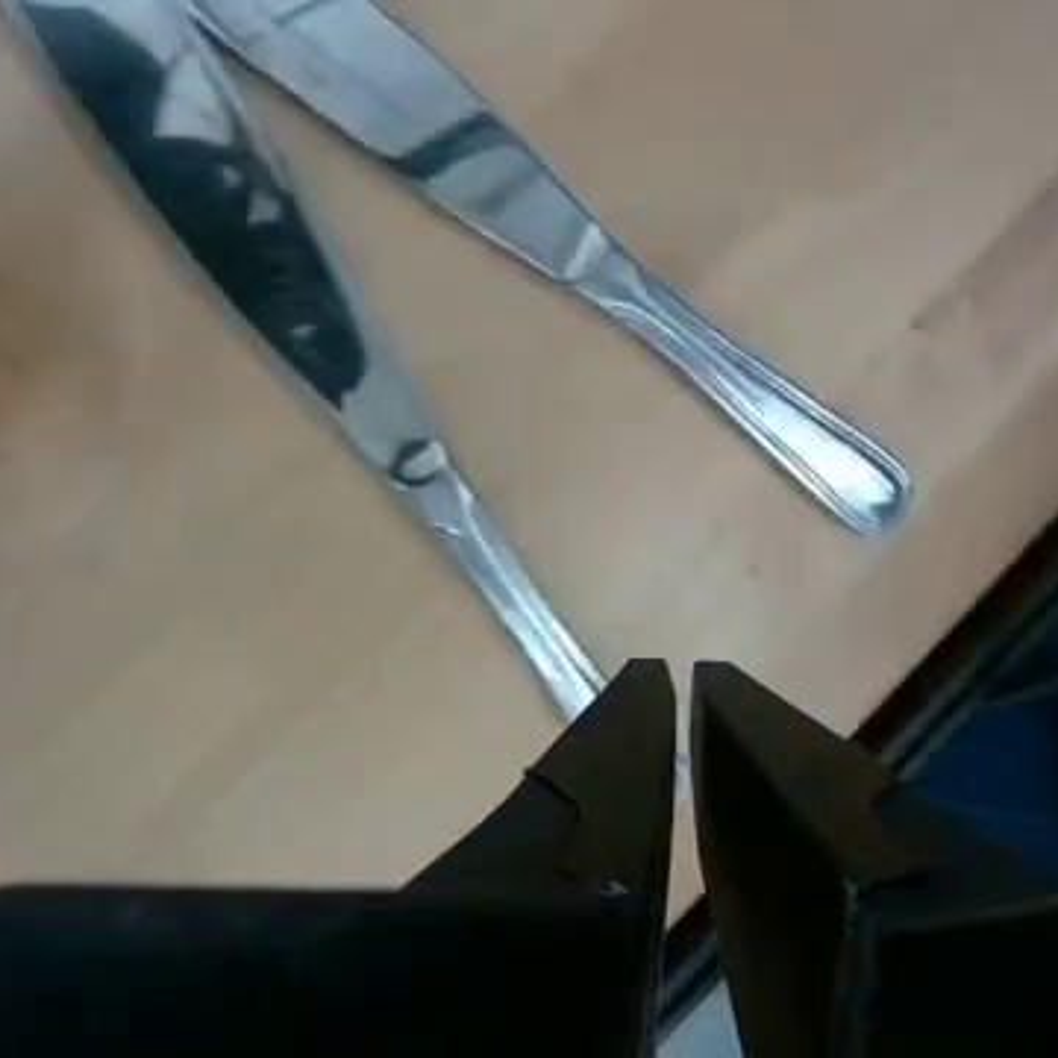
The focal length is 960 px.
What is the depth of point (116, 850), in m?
0.183
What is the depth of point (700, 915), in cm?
26.4
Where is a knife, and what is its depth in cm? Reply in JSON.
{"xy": [130, 60], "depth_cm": 13.8}
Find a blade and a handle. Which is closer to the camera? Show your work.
Blade: at (483, 192), depth: about 16.8 cm
Handle: at (830, 456), depth: about 22.8 cm
Comparison: 16.8 < 22.8
Closer to the camera: blade
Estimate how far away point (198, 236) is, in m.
0.151
